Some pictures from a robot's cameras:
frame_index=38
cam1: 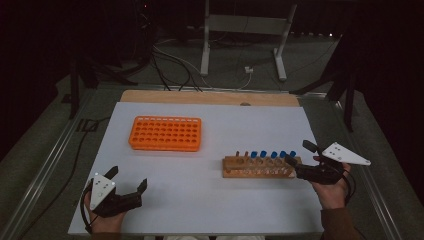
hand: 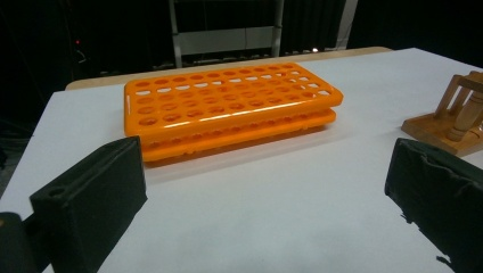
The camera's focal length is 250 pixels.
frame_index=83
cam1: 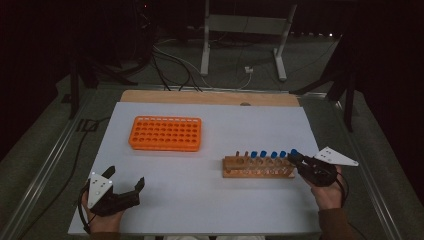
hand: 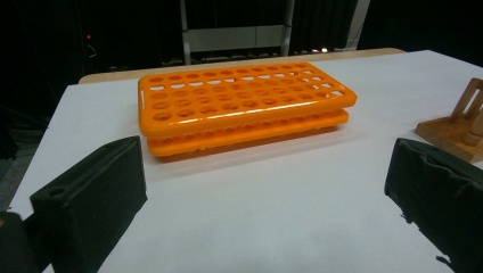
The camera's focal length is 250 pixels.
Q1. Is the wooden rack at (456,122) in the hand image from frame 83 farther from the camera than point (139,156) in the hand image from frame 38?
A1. Yes

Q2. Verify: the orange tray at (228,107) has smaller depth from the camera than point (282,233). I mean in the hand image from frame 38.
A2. No

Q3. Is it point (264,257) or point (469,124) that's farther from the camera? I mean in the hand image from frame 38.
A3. Point (469,124)

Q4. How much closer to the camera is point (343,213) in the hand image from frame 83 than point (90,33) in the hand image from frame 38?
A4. 156.1 cm

